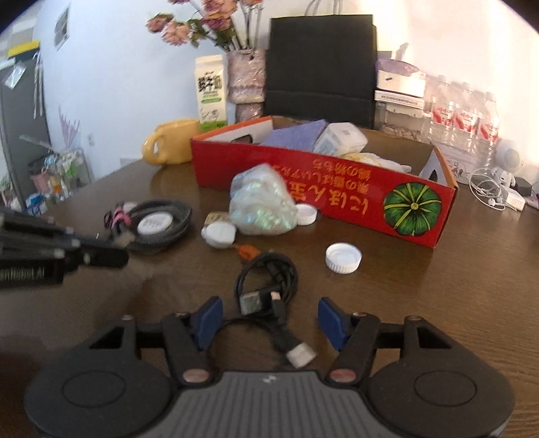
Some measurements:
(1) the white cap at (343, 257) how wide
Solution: 3.2 centimetres
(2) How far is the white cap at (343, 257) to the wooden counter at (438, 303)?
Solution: 9.2 centimetres
